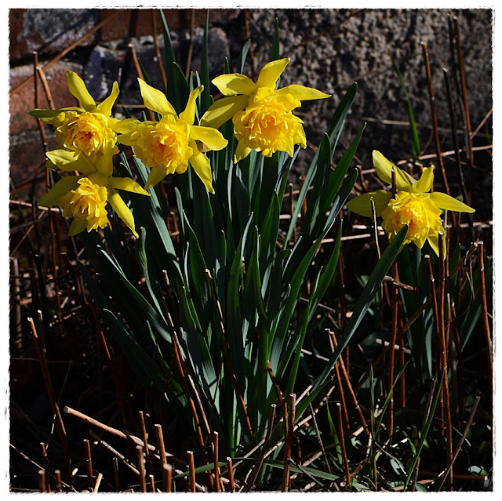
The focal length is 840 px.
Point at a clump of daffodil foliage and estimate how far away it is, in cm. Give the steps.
Location: (226, 240)
Edges: (163, 20), (328, 479)
Span in the image = sqrt((328 - 163)**2 + (479 - 20)**2) = 488 px
True span ~ 39.4 cm
Distance = focal length * true span / span in the image = 840 * 39.4 / 488 = 67.8 cm
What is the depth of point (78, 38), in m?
0.955
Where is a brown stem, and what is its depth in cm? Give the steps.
Location: (485, 310)
Edges: (479, 242), (492, 391)
Span in the image = sqrt((492 - 479)**2 + (391 - 242)**2) = 150 px
True span ~ 12.3 cm
Distance = focal length * true span / span in the image = 840 * 12.3 / 150 = 68.9 cm
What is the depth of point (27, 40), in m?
0.937
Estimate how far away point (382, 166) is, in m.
0.686
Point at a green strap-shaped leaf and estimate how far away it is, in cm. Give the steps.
Location: (358, 314)
Edges: (298, 417), (406, 226)
Span in the image = sqrt((406 - 298)**2 + (417 - 226)**2) = 219 px
True span ~ 17.4 cm
Distance = focal length * true span / span in the image = 840 * 17.4 / 219 = 66.7 cm
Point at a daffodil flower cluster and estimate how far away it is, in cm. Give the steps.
Location: (163, 139)
Edges: (50, 167), (325, 94)
Span in the image = sqrt((325 - 50)**2 + (167 - 94)**2) = 285 px
True span ~ 20.7 cm
Distance = focal length * true span / span in the image = 840 * 20.7 / 285 = 61.0 cm
